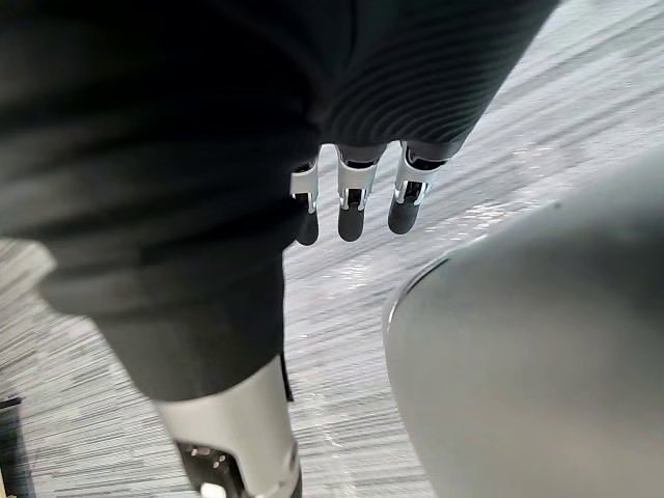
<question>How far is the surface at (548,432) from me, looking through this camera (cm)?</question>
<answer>around 15.1 cm</answer>
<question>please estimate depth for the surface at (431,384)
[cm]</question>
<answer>around 19.5 cm</answer>
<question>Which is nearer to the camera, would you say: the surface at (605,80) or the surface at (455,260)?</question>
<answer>the surface at (455,260)</answer>
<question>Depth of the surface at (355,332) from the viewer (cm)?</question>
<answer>around 57.9 cm</answer>
